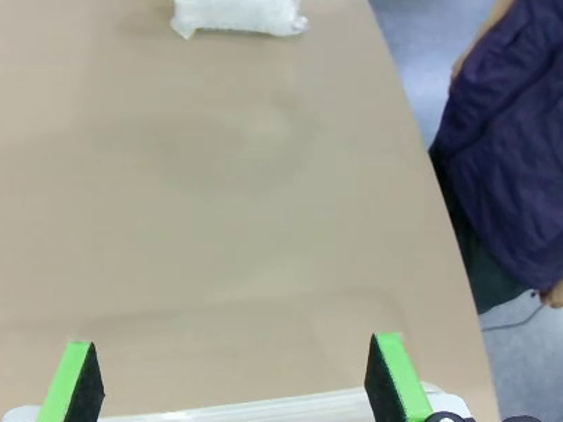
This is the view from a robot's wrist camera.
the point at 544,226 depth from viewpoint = 0.567 metres
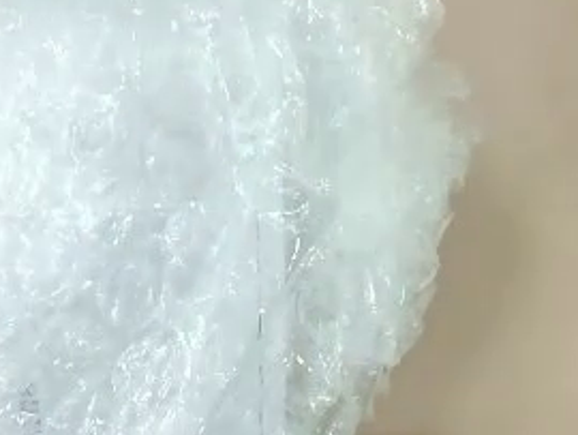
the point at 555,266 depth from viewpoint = 0.375 metres
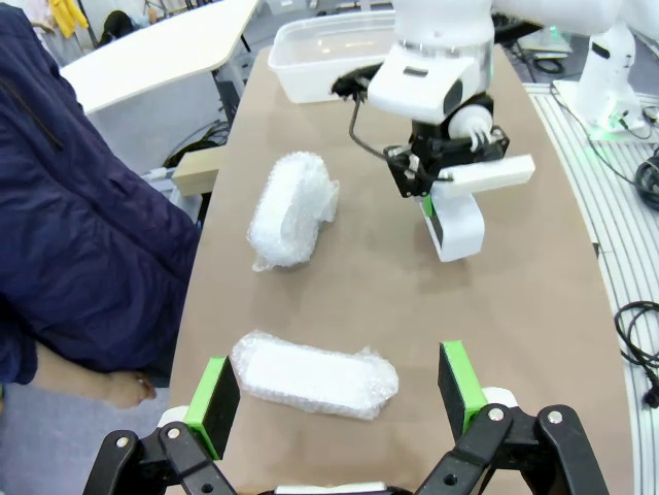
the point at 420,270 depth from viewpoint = 0.483 metres
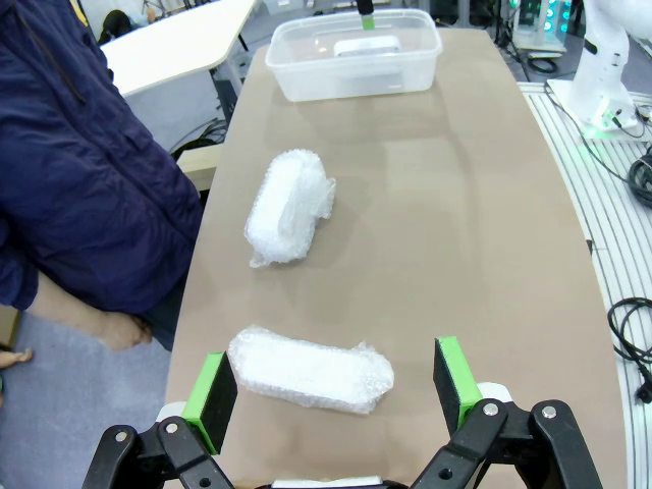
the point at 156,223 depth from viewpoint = 0.610 metres
